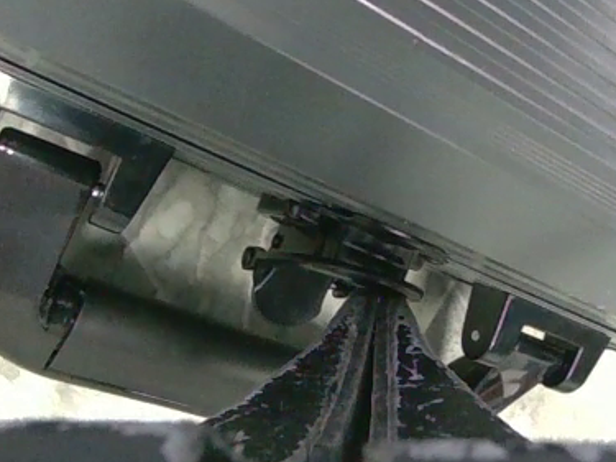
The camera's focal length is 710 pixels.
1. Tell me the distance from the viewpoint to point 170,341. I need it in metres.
About 0.168 metres from the camera.
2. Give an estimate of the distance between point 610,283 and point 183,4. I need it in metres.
Close to 0.086 metres.
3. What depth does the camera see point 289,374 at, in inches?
It's 3.9 inches away.
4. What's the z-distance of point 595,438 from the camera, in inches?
Somewhere near 9.8 inches.
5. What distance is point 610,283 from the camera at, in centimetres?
The depth is 12.2 centimetres.
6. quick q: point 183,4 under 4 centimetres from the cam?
Nope
